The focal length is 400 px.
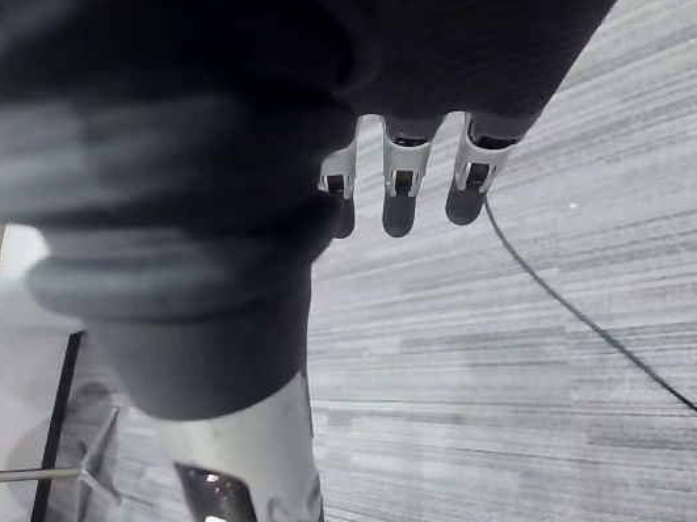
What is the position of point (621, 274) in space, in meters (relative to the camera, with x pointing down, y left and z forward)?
(0.020, -0.386, 0.553)

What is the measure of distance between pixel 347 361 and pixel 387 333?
11.6 centimetres

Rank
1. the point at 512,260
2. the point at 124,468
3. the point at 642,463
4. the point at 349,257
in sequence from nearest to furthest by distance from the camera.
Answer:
1. the point at 642,463
2. the point at 512,260
3. the point at 349,257
4. the point at 124,468

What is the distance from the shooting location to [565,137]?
66.4cm

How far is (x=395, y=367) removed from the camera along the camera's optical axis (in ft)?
2.440

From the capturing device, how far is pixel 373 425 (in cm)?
73.8

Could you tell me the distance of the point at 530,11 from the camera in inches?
2.26

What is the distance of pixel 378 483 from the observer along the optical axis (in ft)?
2.272

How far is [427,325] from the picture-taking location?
726 mm

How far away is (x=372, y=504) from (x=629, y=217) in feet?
2.073

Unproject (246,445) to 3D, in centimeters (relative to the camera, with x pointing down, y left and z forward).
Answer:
(3.0, 1.7, 6.4)

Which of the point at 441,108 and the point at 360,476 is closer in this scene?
the point at 441,108

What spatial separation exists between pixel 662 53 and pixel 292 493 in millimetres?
801

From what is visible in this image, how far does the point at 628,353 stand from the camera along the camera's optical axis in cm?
52.0

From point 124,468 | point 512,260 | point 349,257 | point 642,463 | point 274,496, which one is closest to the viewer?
point 274,496

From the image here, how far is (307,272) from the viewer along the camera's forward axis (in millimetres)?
66

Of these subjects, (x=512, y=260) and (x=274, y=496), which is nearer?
(x=274, y=496)

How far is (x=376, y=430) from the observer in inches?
28.70

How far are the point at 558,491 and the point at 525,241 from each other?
37.4 cm

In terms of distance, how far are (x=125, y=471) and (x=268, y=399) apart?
5.247 feet

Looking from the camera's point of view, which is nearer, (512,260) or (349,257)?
(512,260)

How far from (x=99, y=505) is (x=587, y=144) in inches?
70.21

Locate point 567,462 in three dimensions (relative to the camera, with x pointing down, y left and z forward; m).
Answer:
(0.278, -0.303, 0.520)
